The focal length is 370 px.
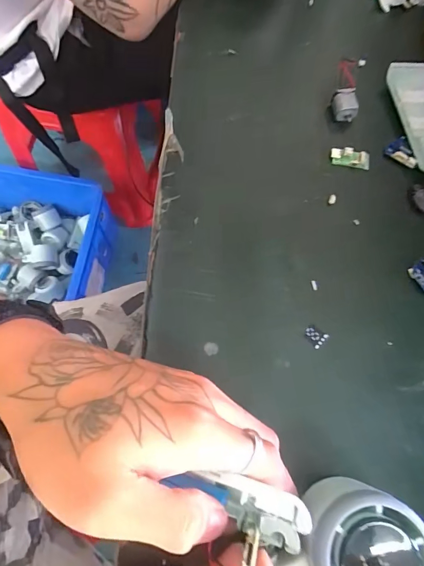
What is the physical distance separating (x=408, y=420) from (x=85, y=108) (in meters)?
0.68

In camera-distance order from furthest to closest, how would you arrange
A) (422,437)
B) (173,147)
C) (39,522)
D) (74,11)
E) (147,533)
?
(74,11) → (39,522) → (173,147) → (422,437) → (147,533)

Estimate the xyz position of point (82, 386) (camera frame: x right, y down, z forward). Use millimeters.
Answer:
(-60, 48, 175)

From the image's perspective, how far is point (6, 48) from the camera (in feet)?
1.76

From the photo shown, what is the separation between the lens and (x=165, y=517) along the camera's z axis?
0.15 meters

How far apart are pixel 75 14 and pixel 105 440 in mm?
602

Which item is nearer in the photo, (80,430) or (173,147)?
(80,430)

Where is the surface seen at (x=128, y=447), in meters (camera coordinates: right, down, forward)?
(-0.035, 0.069, 0.156)

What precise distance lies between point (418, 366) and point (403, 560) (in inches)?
4.79

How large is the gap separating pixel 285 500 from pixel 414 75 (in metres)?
0.35

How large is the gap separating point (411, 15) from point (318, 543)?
1.426 feet

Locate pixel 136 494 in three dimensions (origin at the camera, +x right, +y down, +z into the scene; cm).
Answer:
(-3.1, 8.7, 15.3)

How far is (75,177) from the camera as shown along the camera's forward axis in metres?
0.86

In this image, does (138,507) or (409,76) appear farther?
(409,76)

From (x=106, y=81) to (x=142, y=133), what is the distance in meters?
0.52

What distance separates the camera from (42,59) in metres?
0.56

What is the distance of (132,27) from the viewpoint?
0.35 meters

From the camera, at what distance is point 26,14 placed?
50.9cm

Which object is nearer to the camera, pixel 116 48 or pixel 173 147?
pixel 173 147

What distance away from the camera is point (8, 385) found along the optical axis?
0.18 metres

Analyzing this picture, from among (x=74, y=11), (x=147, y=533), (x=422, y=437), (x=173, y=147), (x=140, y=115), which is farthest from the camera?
(x=140, y=115)

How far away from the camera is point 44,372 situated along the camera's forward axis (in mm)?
180

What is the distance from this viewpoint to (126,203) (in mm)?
998
